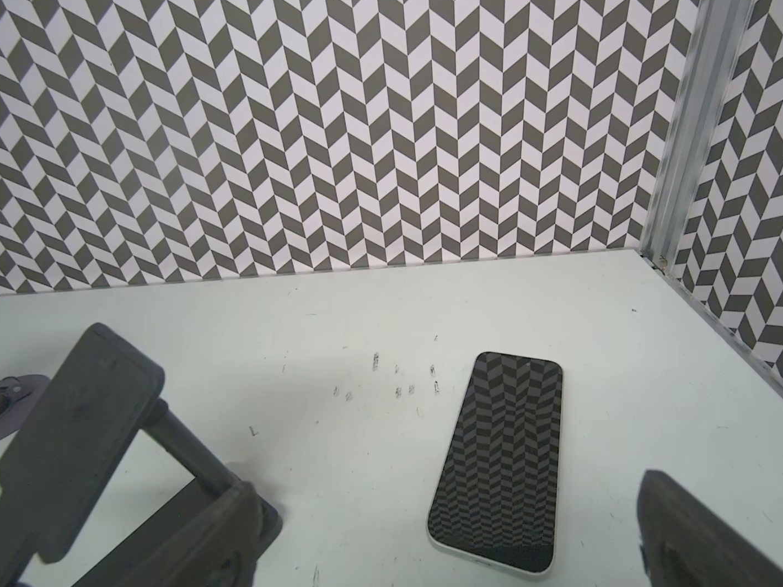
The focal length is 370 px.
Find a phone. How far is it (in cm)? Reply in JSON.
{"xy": [492, 516], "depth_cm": 21.7}
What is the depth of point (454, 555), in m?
0.209
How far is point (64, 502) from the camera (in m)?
0.133
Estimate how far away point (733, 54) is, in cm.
35.9
